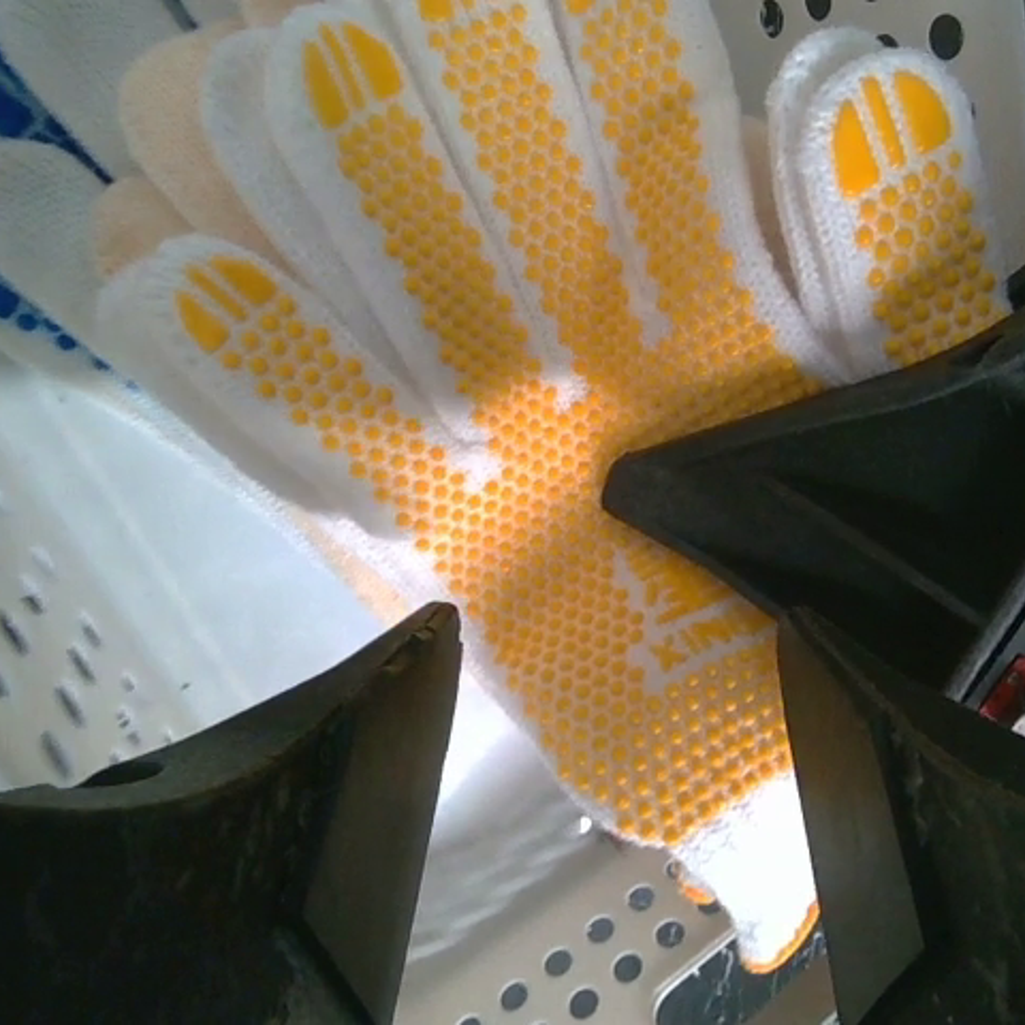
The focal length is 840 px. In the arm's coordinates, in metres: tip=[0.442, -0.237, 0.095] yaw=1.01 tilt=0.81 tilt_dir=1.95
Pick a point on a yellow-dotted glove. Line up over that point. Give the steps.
Yellow-dotted glove: at (532, 197)
Where the gripper would land: (546, 581)
Gap right in the image ≈ 0.000 m
Gap up in the image ≈ 0.075 m
Image right, in the arm's axes = (cos(yaw), sin(yaw)) = (cos(1.01), sin(1.01)) = (0.532, 0.847)
Image up, in the arm's axes = (-sin(yaw), cos(yaw)) = (-0.847, 0.532)
Move = gap right × image right + gap up × image up = 0.000 × (0.532, 0.847) + 0.075 × (-0.847, 0.532) = (-0.064, 0.040) m
Target = tip + move = (0.442, -0.237) + (-0.064, 0.040) = (0.378, -0.197) m
Length of the move = √((-0.064)² + 0.040²) = 0.075 m
Lined up before moving (within 0.02 m)? 0.075 ≥ 0.02, so no
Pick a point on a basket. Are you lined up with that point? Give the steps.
Basket: at (118, 628)
Where the gripper would land: (546, 581)
Gap right in the image ≈ -0.077 m
Gap up in the image ≈ -0.011 m
Image right, in the arm's axes = (cos(yaw), sin(yaw)) = (cos(1.01), sin(1.01)) = (0.532, 0.847)
Image up, in the arm's axes = (-sin(yaw), cos(yaw)) = (-0.847, 0.532)
Move = gap right × image right + gap up × image up = -0.077 × (0.532, 0.847) + (-0.011) × (-0.847, 0.532) = (-0.032, -0.071) m
Target = tip + move = (0.442, -0.237) + (-0.032, -0.071) = (0.410, -0.308) m
Length of the move = √((-0.032)² + (-0.071)²) = 0.078 m
Lined up (within 0.02 m)? 0.078 ≥ 0.02, so no
